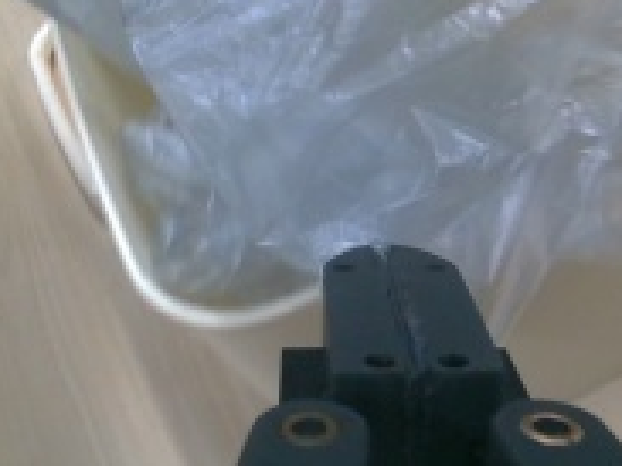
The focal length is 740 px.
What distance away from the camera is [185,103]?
0.545 ft

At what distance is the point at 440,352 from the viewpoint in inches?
3.26

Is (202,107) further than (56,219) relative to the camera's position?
No

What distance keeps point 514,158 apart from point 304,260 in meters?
0.050

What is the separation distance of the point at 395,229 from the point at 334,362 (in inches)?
3.15

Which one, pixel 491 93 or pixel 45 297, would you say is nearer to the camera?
pixel 491 93

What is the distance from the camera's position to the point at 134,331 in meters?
0.309

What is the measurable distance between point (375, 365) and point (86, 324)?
256 mm

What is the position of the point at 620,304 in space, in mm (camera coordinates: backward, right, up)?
(-211, 89, -21)

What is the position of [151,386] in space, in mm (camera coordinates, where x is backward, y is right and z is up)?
(-292, -63, -61)

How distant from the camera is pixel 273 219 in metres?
0.164

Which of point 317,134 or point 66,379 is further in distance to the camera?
point 66,379

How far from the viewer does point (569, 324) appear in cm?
20.9

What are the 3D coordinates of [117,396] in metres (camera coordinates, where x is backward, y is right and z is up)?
(-0.294, -0.077, -0.065)

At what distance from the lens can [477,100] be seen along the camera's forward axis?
15.6 cm

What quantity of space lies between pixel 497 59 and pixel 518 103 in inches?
0.40

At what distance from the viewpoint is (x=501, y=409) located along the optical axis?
0.245 feet

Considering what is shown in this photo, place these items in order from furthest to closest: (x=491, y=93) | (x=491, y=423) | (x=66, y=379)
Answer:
(x=66, y=379)
(x=491, y=93)
(x=491, y=423)

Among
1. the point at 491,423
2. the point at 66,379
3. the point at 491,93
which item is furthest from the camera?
the point at 66,379

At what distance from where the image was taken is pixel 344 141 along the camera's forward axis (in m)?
0.161

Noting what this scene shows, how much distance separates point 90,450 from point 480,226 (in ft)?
0.643

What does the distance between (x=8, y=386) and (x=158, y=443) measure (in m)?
0.080

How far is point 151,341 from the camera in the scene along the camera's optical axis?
0.996ft
